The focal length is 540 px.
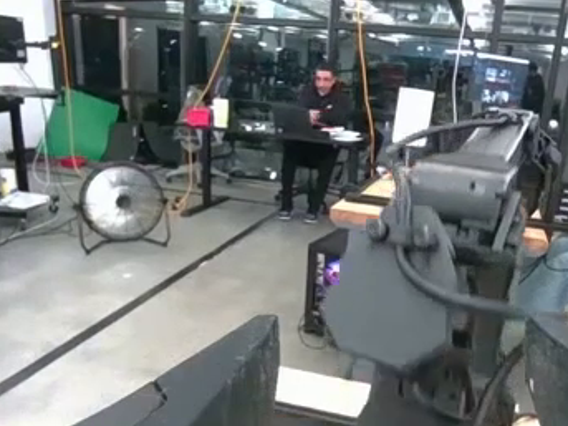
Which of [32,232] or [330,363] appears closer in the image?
[330,363]

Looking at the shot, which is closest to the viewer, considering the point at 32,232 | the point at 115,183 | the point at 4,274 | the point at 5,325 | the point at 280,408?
the point at 280,408

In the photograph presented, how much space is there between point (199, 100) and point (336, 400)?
4321mm

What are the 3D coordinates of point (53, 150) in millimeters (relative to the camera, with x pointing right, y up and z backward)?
(-2110, 574, -5342)

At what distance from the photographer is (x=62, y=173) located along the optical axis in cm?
537.7

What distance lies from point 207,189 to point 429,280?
4887 mm

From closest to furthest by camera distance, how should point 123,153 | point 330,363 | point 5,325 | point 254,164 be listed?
point 330,363 < point 5,325 < point 123,153 < point 254,164

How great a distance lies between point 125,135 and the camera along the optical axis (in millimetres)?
5280

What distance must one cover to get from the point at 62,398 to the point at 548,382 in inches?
95.64

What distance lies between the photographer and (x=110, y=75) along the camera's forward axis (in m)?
5.363

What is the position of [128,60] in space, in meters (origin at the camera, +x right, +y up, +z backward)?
(-1.419, 1.409, -5.306)

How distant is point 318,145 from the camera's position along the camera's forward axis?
455.7cm

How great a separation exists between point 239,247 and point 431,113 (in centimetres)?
200.5

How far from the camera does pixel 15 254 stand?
3810 mm

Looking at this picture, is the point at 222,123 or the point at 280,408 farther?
the point at 222,123

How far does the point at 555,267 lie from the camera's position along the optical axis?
5.919 feet

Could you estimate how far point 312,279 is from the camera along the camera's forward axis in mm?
2670

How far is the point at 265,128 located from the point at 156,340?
7.635ft

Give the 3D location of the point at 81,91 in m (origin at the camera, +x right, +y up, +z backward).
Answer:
(-1.852, 1.117, -5.351)

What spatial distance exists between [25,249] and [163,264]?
96.2 cm

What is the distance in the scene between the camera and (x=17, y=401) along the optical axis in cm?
220.9

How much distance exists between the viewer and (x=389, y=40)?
14.837ft
